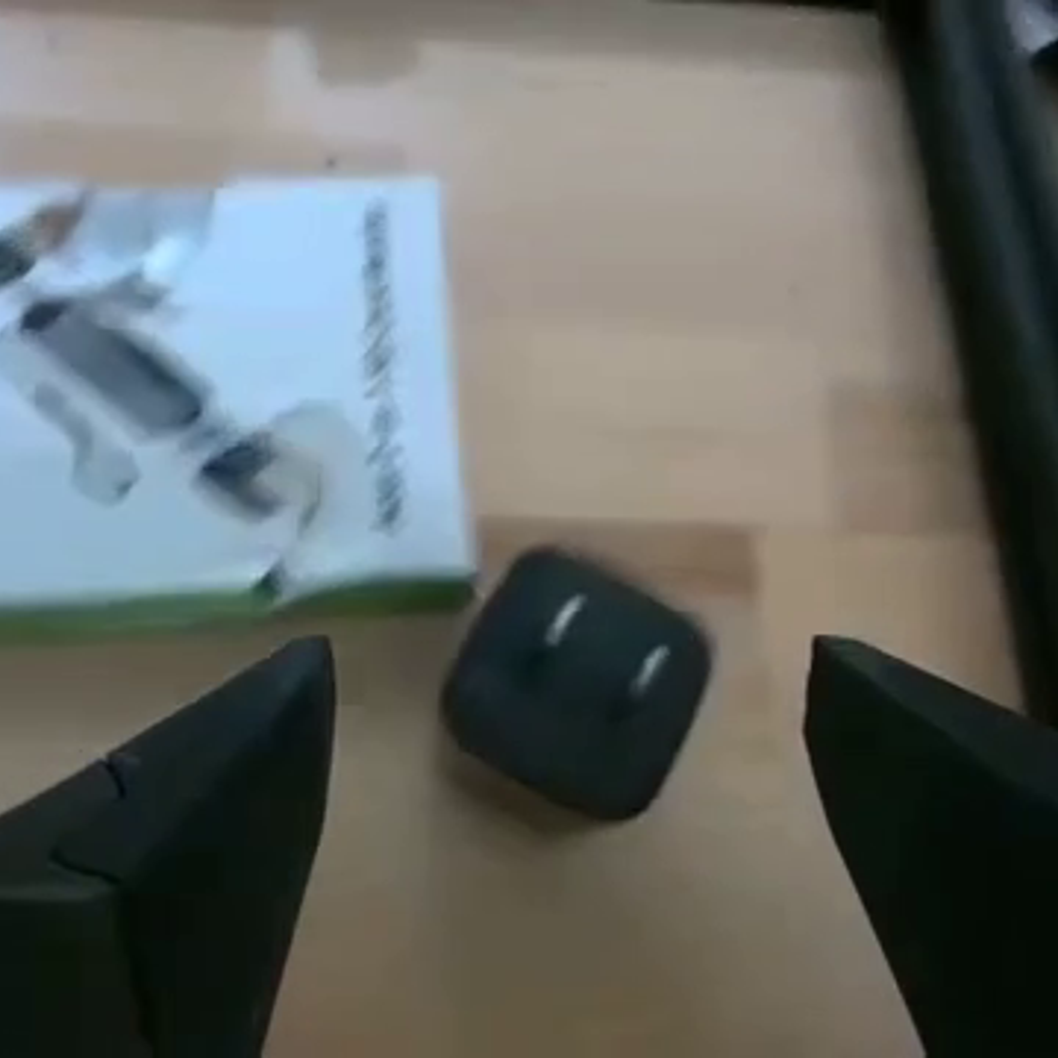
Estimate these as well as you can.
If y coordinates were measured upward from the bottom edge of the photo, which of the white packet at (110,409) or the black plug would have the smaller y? the black plug
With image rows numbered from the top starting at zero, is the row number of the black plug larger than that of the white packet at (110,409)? yes
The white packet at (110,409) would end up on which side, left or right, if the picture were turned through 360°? left
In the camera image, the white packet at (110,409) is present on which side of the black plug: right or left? left
